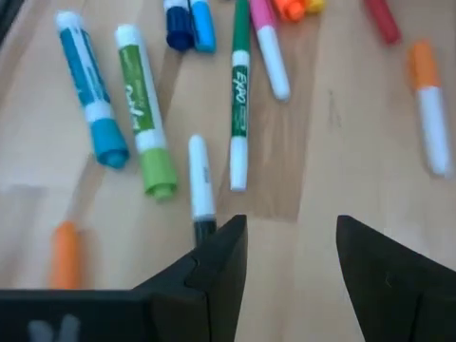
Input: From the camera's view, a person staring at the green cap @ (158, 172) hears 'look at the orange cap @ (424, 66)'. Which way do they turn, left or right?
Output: Right
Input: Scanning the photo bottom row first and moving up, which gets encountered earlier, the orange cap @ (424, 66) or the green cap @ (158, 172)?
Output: The green cap
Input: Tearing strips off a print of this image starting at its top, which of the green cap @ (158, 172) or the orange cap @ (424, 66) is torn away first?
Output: The orange cap
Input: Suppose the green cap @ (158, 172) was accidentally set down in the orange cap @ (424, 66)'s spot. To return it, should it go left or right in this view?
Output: Left
